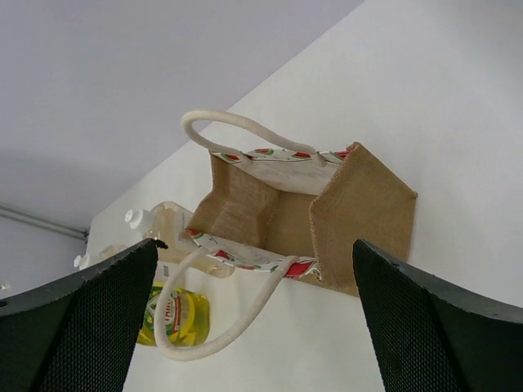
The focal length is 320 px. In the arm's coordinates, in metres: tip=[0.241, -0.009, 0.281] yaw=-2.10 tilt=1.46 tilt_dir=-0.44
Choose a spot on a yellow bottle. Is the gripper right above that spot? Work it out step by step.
Yellow bottle: pixel (188, 324)
Where the gripper would land: (422, 325)
Error right in the picture ≈ -0.328 m
Error up in the picture ≈ 0.033 m
Picture right, in the arm's axes = (cos(yaw), sin(yaw)) = (cos(-2.10), sin(-2.10)) = (-0.505, -0.863)
Picture up, in the arm's axes = (-sin(yaw), cos(yaw)) = (0.863, -0.505)
Move = error right × picture right + error up × picture up = -0.328 × (-0.505, -0.863) + 0.033 × (0.863, -0.505) = (0.194, 0.266) m
Goal = tip + move = (0.241, -0.009) + (0.194, 0.266) = (0.435, 0.257) m
Distance to move = √(0.194² + 0.266²) = 0.329 m
Lined up (within 0.02 m)? 0.329 ≥ 0.02, so no
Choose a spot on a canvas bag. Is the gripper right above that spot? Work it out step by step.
Canvas bag: pixel (283, 212)
Where the gripper would land: (422, 325)
Error right in the picture ≈ -0.158 m
Error up in the picture ≈ 0.185 m
Picture right, in the arm's axes = (cos(yaw), sin(yaw)) = (cos(-2.10), sin(-2.10)) = (-0.505, -0.863)
Picture up, in the arm's axes = (-sin(yaw), cos(yaw)) = (0.863, -0.505)
Move = error right × picture right + error up × picture up = -0.158 × (-0.505, -0.863) + 0.185 × (0.863, -0.505) = (0.239, 0.043) m
Goal = tip + move = (0.241, -0.009) + (0.239, 0.043) = (0.480, 0.034) m
Distance to move = √(0.239² + 0.043²) = 0.243 m
Lined up (within 0.02 m)? 0.243 ≥ 0.02, so no
